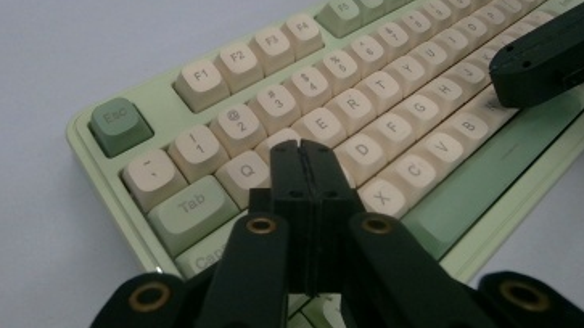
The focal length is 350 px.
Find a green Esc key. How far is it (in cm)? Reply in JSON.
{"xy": [116, 121], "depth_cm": 13.1}
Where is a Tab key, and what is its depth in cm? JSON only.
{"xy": [190, 203], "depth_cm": 12.0}
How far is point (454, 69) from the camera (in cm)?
17.0
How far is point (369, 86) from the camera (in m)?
0.157
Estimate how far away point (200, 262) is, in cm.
11.0
